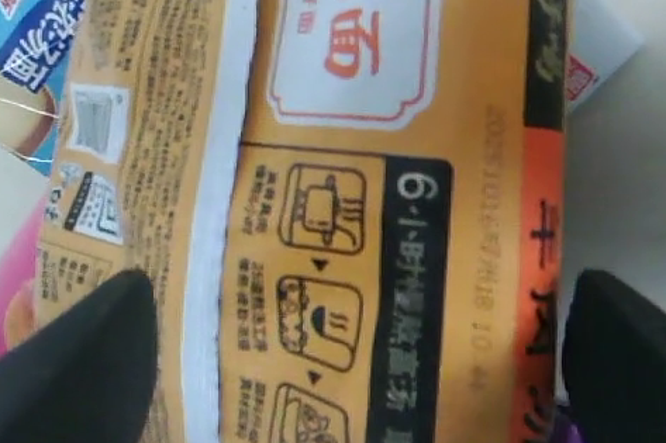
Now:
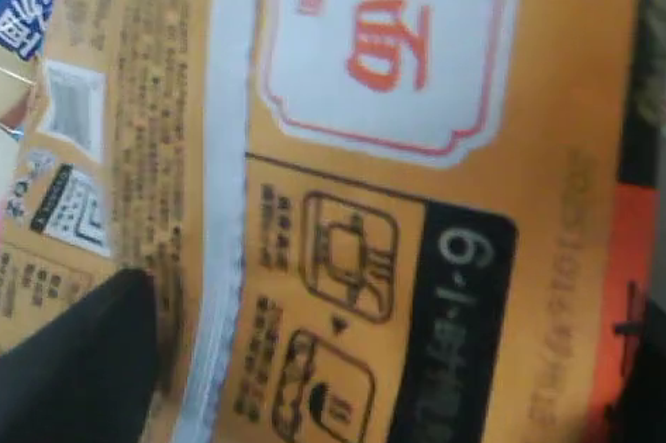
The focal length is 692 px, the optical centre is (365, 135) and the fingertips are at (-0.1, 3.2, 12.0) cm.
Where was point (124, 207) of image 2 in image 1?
[135, 197]
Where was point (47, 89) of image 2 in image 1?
[72, 109]
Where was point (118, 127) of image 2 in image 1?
[142, 131]
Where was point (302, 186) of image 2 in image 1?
[288, 161]
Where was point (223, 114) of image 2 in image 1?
[225, 112]
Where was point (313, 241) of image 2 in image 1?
[292, 204]
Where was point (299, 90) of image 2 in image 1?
[293, 88]
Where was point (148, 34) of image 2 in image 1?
[177, 58]
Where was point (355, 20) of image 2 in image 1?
[331, 30]
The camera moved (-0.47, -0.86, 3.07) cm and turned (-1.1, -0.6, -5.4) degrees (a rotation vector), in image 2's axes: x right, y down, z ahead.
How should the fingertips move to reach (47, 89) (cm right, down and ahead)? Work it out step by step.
Same point in image 1: (72, 109)
Lens distortion: small
With the camera's turn undone = (72, 109) rotated by (1.1, 0.6, 5.4) degrees = (84, 69)
Shift in x = 84 - 47 = 37 px
Pixels from centre = 84 - 365 = -281 px
Depth = (focal length * move right - pixels from centre * move ahead) / shift = (692 * (-0.47) - (-281) * 3.07) / 37 = (-325.24 - (-862.67)) / 37 = 537.43 / 37 = 14.5 cm
Right of the camera = (x - centre x) * depth / focal length = (47 - 365) * 14.5 / 692 = -6.7 cm
Down from the camera = (y - centre y) * depth / focal length = (89 - 135) * 14.5 / 692 = -1.0 cm
Offset = (right, down, depth) - fingertips = (-6.7, -1.0, 14.5) - (-0.1, 3.2, 12.0) = (-6.6, -4.2, 2.5) cm
Is that point where the fingertips would close? no
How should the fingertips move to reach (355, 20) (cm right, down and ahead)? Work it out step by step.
Same point in image 1: (331, 30)
Lens distortion: small
With the camera's turn undone = (331, 30) rotated by (1.1, 0.6, 5.4) degrees = (349, 14)
Shift in x = 349 - 355 = -6 px, too small to triangulate
Depth: about 10.3 cm
Right of the camera = (x - centre x) * depth / focal length = (355 - 365) * 10.3 / 692 = -0.1 cm
Down from the camera = (y - centre y) * depth / focal length = (20 - 135) * 10.3 / 692 = -1.7 cm
Offset = (right, down, depth) - fingertips = (-0.1, -1.7, 10.3) - (-0.1, 3.2, 12.0) = (0.0, -4.9, -1.7) cm
Is that point where the fingertips would close? no
